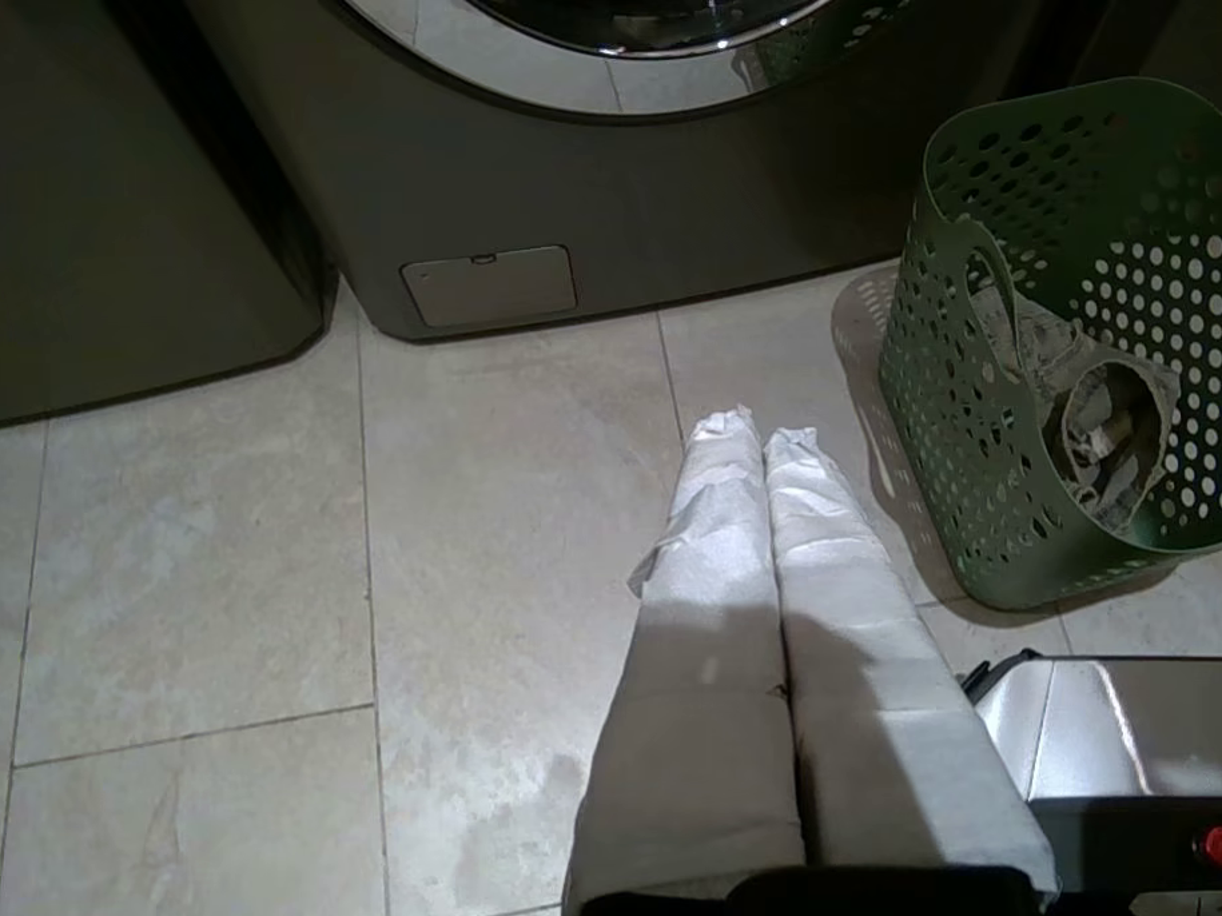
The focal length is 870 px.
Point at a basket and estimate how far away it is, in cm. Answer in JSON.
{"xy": [1149, 335], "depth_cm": 82.5}
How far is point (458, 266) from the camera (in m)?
0.851
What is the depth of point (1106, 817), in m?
0.556
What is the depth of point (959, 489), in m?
0.782
